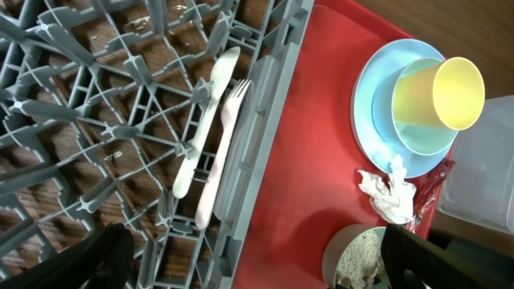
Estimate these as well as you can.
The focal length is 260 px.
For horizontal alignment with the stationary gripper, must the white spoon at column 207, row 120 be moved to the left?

Nope

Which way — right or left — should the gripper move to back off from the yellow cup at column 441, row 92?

left

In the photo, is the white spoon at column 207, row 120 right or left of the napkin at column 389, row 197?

left

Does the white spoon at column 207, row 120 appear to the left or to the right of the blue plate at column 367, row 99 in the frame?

left

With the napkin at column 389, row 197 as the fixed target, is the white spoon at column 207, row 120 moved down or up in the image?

down

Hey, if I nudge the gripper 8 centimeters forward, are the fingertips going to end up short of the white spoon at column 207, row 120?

Yep

